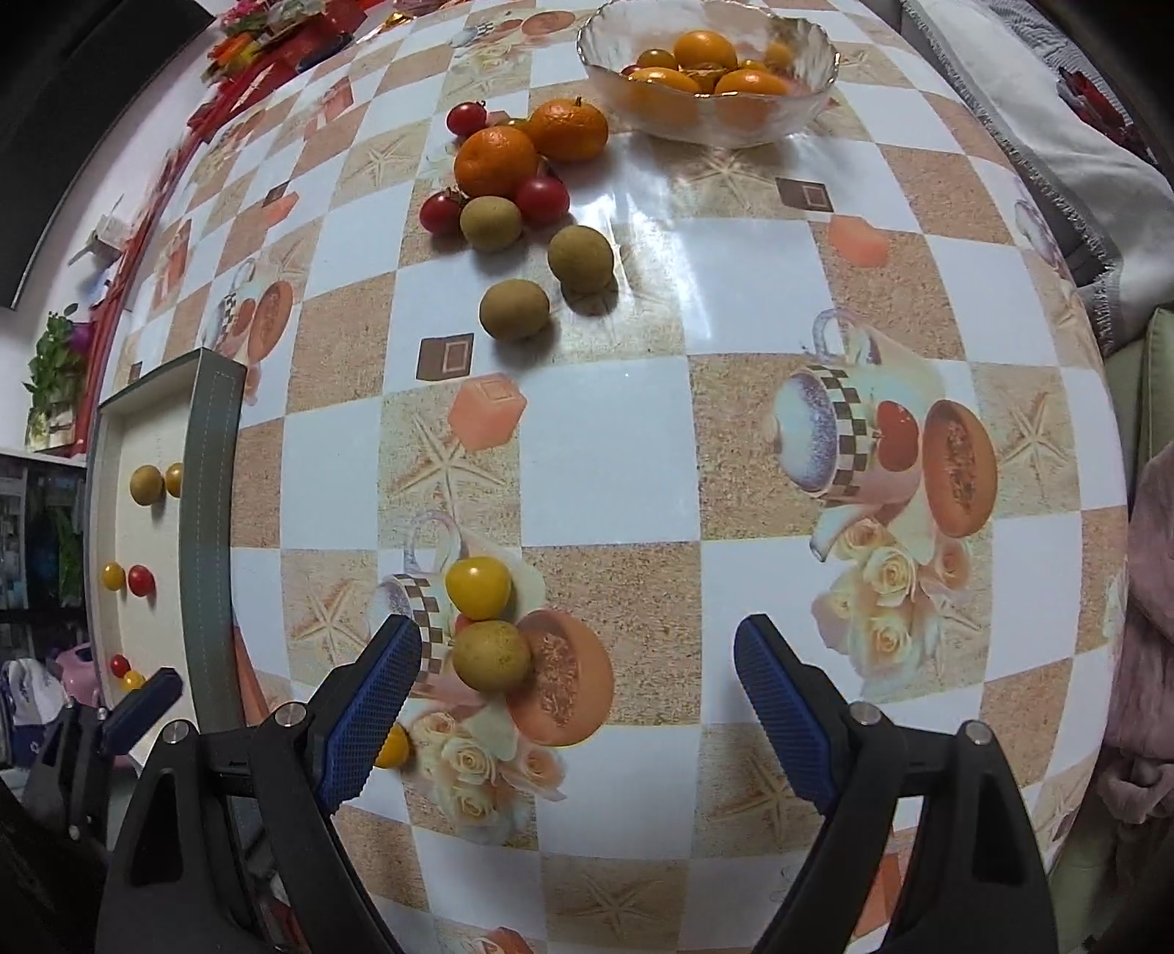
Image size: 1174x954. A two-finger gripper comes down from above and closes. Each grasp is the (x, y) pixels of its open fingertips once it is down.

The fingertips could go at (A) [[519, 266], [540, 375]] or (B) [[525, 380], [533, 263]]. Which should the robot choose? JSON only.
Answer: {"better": "A", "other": "blocked"}

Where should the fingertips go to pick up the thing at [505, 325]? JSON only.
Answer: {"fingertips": [[517, 368], [522, 274]]}

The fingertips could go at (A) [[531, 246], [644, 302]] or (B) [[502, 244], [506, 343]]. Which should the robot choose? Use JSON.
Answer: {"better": "A", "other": "misses"}

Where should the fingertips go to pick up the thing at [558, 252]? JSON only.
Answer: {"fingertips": [[580, 222], [591, 322]]}

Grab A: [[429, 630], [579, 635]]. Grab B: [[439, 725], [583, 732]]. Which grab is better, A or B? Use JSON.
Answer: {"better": "A", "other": "misses"}

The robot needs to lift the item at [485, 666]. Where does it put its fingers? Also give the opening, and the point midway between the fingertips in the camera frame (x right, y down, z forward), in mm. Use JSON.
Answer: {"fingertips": [[436, 624], [564, 617]], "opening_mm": 49, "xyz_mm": [-28, 42, 153]}

